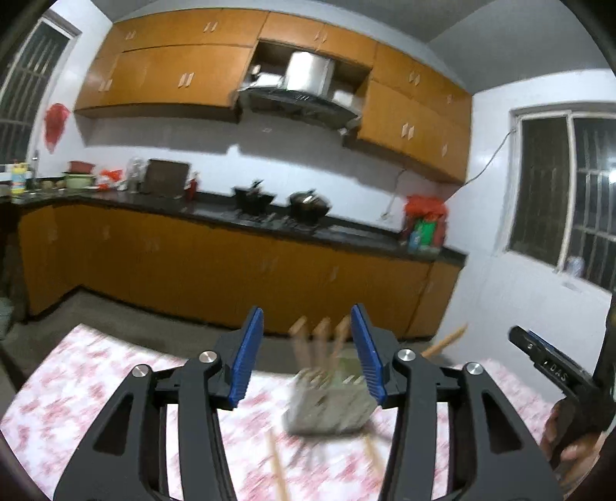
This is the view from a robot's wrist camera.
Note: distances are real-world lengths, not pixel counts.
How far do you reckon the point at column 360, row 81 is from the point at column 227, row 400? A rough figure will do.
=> 225 cm
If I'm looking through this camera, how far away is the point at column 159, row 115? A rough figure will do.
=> 148 cm
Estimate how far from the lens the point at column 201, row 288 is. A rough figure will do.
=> 140 cm
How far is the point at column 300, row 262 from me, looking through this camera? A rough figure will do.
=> 147 cm
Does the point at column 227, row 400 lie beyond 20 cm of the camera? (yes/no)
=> no
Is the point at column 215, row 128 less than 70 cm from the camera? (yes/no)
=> no
